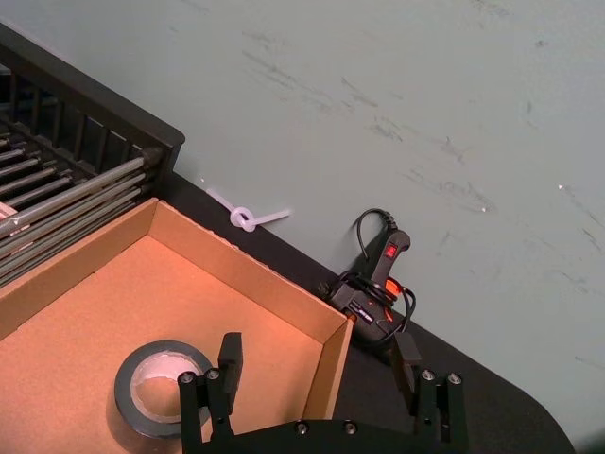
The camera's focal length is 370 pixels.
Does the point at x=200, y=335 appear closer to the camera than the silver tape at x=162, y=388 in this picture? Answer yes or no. No
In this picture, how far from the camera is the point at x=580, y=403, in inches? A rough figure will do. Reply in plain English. In camera coordinates, the point at x=580, y=403 has a depth of 16 inches.
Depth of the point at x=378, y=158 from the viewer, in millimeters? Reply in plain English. The point at x=378, y=158 appears at a camera distance of 349 millimeters.
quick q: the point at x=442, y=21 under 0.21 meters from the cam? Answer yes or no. No
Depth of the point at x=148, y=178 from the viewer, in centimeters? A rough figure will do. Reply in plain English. Seen from the camera, the point at x=148, y=178 lies at a depth of 30 centimeters.
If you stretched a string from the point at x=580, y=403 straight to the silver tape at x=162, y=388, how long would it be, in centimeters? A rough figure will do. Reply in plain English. The point at x=580, y=403 and the silver tape at x=162, y=388 are 43 centimeters apart.
